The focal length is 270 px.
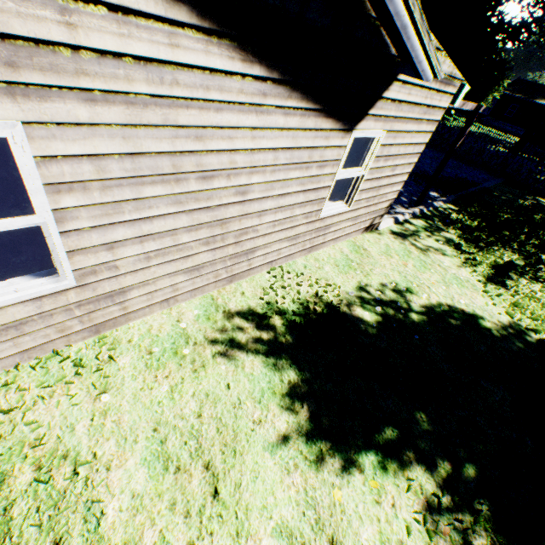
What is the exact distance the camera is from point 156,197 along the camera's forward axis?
2861 millimetres

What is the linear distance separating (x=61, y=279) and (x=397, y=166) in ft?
20.9

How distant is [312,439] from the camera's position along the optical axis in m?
3.22

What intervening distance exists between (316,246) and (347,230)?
1082 mm

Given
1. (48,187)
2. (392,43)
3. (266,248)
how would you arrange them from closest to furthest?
1. (48,187)
2. (392,43)
3. (266,248)

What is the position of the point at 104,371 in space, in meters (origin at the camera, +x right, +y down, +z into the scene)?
(-2.01, 1.18, 3.25)

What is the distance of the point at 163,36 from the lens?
6.79ft

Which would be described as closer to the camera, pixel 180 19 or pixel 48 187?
pixel 180 19

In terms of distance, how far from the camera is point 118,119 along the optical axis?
2.22m

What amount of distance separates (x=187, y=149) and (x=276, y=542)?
3.83 m

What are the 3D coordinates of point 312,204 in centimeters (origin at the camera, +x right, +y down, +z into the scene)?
(72, -120, 485)

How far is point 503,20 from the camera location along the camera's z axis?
828 inches

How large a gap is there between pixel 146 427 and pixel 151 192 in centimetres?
249

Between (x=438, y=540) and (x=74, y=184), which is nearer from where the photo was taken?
(x=74, y=184)

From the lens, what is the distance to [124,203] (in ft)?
8.82

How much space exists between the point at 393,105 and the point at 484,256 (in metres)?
5.71

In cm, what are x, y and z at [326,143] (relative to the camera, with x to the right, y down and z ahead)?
(80, -191, 404)

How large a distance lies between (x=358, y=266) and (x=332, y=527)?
4.54 m

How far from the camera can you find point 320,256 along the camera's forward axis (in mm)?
6043

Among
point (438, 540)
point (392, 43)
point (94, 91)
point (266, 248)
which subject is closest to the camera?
point (94, 91)

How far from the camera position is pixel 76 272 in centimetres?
282

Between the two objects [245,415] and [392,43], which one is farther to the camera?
[392,43]

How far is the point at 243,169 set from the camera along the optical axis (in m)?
3.35
